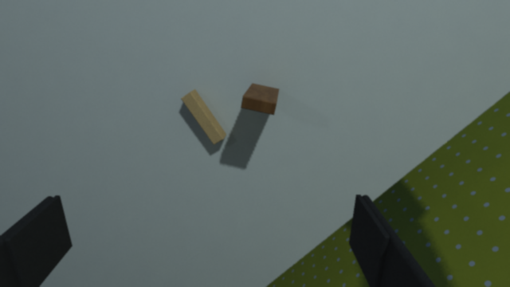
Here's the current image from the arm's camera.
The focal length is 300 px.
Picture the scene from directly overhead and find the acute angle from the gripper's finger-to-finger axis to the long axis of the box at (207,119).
56 deg.

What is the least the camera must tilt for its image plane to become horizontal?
21 deg.

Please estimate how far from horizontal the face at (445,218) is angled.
90 deg.

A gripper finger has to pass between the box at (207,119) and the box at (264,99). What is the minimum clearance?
0.048 m.

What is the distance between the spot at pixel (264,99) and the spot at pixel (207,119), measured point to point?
0.084 m.

